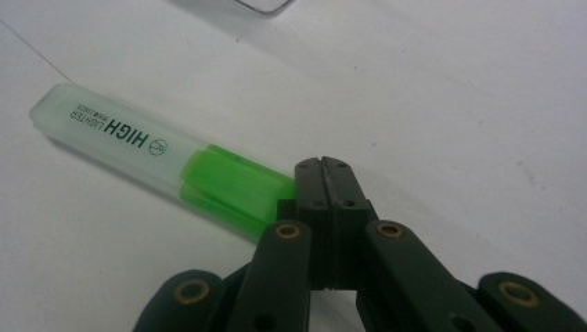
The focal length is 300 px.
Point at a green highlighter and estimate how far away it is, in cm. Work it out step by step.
Pixel: (202, 174)
Opposite edges: (148, 183), (175, 128)
Size in pixels = √((175 − 148)² + (183 − 128)²) = 61 px
True size ≈ 2.3 cm
Depth = focal length × true size / size in pixels = 300 × 2.3 / 61 = 11.3 cm
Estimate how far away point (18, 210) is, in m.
0.121
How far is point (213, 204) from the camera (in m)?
0.105
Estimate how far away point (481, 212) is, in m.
0.111
